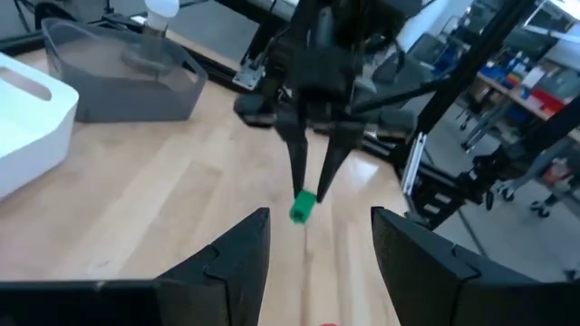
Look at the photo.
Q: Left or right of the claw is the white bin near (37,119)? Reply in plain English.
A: In this image, the white bin near (37,119) sits on the gripper's left.
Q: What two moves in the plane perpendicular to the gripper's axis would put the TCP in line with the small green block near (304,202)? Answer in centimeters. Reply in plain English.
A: The alignment correction needed for the small green block near (304,202) in the gripper frame is 0.1 cm right and 7.1 cm down.
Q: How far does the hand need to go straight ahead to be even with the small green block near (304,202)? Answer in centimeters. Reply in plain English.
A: The remaining forward travel before the fingers are even with the small green block near (304,202) is 15.1 cm.
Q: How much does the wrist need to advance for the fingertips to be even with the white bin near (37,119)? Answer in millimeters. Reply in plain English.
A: Depth-wise, along the approach, the white bin near (37,119) lies in front of the fingers by 226 mm.
